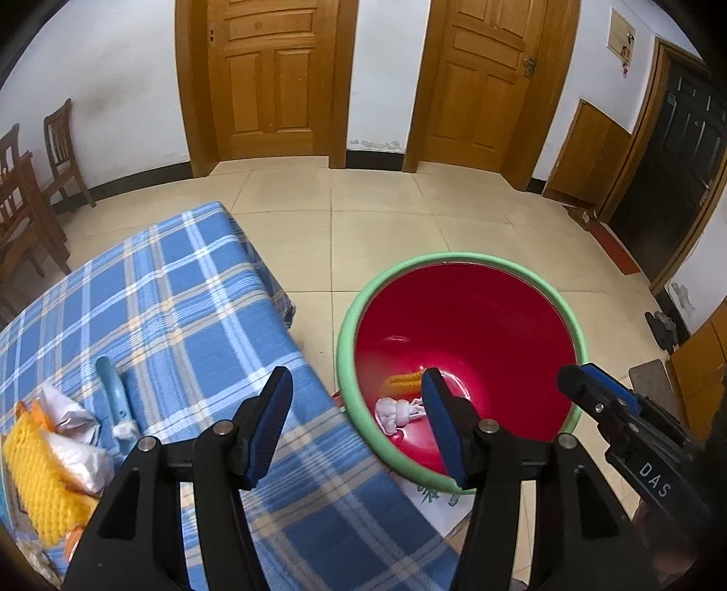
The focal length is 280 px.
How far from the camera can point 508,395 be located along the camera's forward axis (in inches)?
13.47

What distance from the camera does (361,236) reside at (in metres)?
1.15

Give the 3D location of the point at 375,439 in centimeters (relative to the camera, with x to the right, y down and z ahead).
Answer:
(1.1, 9.8, 18.1)

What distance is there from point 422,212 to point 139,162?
72.52 inches

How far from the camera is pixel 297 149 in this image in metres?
1.60

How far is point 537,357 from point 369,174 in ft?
4.88

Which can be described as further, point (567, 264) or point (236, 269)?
point (567, 264)

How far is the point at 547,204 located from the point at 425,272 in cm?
202.0

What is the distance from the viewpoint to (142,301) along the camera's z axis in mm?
199

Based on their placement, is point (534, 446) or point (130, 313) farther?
point (130, 313)

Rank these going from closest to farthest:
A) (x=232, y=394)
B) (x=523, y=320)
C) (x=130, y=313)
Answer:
(x=232, y=394) → (x=130, y=313) → (x=523, y=320)

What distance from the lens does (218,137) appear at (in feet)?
4.72

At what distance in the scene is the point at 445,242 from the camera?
3.879 feet

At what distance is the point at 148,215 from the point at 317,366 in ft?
4.37

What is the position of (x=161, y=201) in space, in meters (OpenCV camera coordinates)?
(-1.174, -0.590, 1.275)

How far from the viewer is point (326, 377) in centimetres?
74.8

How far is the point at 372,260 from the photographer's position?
3.477 feet

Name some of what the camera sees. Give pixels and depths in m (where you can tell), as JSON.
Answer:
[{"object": "yellow foam net", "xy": [402, 378]}, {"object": "blue plaid cloth", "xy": [182, 309], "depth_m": 0.198}, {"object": "wooden doors", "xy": [267, 77], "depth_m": 1.186}, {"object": "white crumpled wad", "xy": [395, 410], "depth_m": 0.394}]
